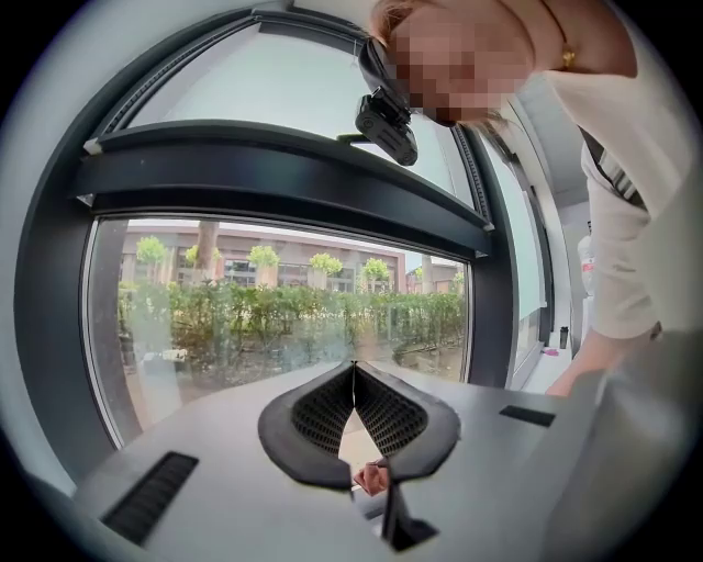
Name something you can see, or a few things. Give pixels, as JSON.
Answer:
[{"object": "glass", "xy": [276, 308]}]

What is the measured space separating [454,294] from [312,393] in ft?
1.549

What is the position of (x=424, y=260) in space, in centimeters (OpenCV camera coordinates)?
(17.2, -4.6, 37.9)

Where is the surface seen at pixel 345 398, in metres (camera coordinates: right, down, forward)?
(-0.005, 0.077, 0.094)

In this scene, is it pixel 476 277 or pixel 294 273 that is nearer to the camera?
pixel 294 273

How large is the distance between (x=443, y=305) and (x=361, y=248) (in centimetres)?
27.4

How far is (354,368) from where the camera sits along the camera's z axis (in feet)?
0.329

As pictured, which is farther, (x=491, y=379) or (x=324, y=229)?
(x=491, y=379)

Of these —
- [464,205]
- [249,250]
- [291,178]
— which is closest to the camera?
[291,178]

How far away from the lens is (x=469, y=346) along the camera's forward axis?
1.373 ft

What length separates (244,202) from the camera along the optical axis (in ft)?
0.598

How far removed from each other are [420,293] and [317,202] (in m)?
0.299

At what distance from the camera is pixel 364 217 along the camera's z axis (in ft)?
0.819

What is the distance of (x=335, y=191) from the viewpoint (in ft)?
0.622

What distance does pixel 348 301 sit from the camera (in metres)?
0.296

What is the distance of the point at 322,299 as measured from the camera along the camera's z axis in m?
0.277

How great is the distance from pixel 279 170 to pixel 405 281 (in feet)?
1.002

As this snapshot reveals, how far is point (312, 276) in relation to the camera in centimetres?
27.1
